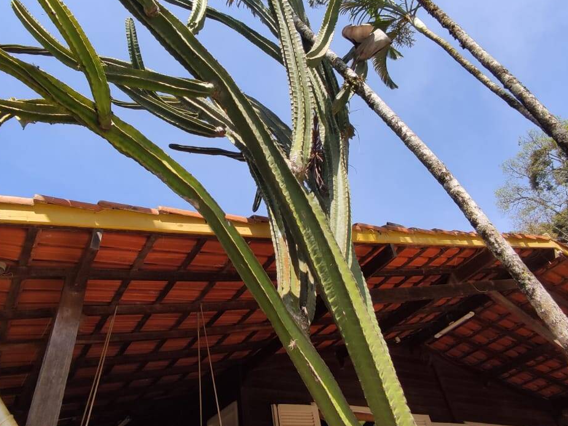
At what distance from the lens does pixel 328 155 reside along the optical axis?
9.72 feet

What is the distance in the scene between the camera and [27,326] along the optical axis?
3.87m

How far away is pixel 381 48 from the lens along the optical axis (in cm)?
417

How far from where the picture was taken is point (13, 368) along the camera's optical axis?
449cm

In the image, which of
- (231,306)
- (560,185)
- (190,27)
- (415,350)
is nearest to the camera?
(190,27)

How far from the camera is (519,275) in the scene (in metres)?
3.80

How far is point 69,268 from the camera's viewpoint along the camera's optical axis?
3242mm

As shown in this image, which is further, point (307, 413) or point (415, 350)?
point (415, 350)

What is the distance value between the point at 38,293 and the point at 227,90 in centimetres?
220

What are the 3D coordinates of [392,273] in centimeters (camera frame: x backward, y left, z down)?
(-523, -110, 61)

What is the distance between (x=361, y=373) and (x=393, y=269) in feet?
11.4

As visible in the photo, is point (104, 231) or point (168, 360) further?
point (168, 360)

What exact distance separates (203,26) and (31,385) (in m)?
3.81

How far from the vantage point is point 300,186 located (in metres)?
2.08

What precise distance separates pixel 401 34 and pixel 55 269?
5962 millimetres

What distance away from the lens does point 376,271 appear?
4817 millimetres

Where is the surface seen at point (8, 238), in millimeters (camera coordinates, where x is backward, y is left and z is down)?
(-2811, 1602, 146)

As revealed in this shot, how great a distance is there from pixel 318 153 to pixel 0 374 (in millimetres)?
3630

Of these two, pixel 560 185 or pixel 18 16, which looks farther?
pixel 560 185

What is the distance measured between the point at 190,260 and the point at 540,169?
20.1m

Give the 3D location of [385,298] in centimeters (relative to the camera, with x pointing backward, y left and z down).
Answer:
(-487, -96, 80)

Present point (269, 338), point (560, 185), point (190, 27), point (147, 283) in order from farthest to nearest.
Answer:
point (560, 185) > point (269, 338) > point (147, 283) > point (190, 27)

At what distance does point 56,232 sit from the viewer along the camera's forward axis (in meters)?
2.93
